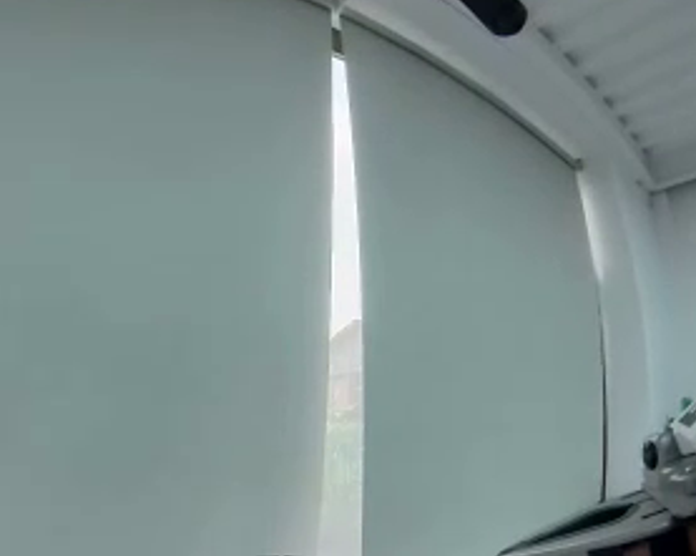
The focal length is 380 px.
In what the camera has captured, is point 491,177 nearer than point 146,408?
No

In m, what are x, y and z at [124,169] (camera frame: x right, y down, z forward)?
(-0.489, -0.268, 0.774)

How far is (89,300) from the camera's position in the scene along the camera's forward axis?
2.138 feet

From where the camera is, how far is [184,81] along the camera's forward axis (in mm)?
932

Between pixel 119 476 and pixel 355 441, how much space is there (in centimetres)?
56.6

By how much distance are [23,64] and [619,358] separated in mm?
2672

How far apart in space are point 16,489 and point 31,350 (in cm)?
27.5

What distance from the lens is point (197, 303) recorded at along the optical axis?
0.79 meters

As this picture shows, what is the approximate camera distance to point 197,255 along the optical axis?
817 millimetres

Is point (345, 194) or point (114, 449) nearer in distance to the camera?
point (114, 449)

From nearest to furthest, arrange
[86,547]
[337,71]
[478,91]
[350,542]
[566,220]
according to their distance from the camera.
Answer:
1. [86,547]
2. [350,542]
3. [337,71]
4. [478,91]
5. [566,220]

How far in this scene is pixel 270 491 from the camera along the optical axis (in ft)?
2.47

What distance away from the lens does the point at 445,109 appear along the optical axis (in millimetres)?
1553

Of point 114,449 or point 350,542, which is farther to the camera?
point 350,542

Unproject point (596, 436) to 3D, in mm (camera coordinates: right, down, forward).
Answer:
(1310, 731, 1706)

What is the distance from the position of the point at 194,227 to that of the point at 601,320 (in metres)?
2.13

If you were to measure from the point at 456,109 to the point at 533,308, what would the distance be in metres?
0.87

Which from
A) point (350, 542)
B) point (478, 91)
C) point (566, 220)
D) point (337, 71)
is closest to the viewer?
point (350, 542)

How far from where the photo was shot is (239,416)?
766 mm

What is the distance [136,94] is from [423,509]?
135.0cm

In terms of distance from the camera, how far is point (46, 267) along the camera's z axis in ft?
2.03

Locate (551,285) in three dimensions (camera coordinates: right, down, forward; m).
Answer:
(0.919, 0.004, 1.681)

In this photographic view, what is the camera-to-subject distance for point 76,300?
2.092 feet
